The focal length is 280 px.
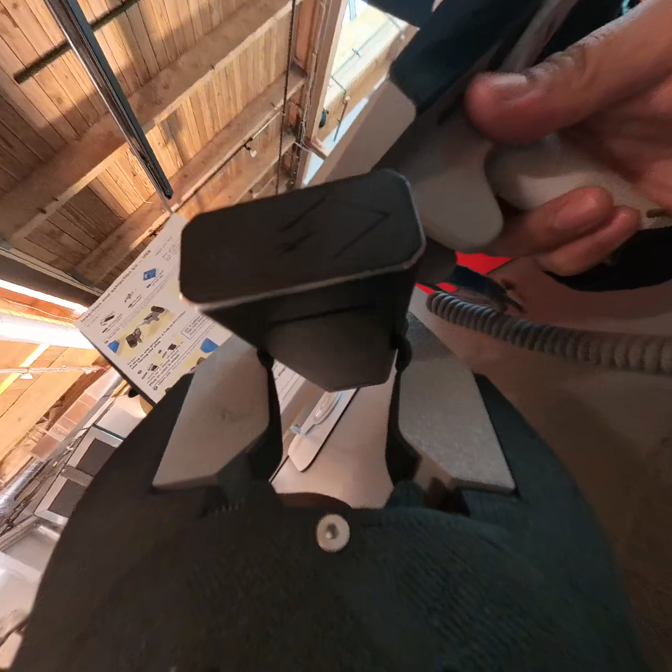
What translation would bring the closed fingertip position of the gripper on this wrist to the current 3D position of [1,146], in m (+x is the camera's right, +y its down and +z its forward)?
(-2.551, -1.427, 1.997)

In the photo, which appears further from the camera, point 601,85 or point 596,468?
point 596,468

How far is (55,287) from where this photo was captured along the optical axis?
2754 mm

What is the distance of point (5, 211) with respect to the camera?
2.360 metres

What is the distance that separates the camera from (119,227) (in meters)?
3.682

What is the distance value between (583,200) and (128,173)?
4.443 m

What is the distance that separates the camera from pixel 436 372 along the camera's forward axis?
0.091 meters

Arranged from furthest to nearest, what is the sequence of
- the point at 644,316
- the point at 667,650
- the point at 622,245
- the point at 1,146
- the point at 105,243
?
1. the point at 105,243
2. the point at 1,146
3. the point at 644,316
4. the point at 622,245
5. the point at 667,650

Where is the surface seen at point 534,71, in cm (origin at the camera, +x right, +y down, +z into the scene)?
(6.0, -7.9, 8.5)

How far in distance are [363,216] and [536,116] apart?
0.075 metres

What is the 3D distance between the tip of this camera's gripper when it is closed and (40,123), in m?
3.577

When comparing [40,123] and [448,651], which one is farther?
[40,123]

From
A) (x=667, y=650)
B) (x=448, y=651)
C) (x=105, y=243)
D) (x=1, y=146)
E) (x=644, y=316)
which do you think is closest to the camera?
(x=448, y=651)

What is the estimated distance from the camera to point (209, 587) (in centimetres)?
4.4

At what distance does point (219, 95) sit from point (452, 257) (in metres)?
4.948

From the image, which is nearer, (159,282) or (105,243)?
(159,282)

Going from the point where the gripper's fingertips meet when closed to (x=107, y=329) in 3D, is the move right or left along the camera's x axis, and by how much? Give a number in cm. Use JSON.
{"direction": "left", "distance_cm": 40.4}

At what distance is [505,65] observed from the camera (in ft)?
0.312

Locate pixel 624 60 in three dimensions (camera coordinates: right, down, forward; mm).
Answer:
(83, -79, 81)

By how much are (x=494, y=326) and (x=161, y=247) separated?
0.605m

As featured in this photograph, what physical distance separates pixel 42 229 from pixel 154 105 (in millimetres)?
1684

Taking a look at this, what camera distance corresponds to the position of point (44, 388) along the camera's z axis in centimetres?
425.4

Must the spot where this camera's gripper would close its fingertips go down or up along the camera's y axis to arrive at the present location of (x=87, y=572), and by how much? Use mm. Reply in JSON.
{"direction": "down", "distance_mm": 55}

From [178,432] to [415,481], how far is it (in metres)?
0.061

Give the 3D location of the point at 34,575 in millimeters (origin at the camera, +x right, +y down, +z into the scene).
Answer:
(-5239, 4156, 4899)

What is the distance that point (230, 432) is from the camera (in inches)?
2.83

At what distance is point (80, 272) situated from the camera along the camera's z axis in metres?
3.524
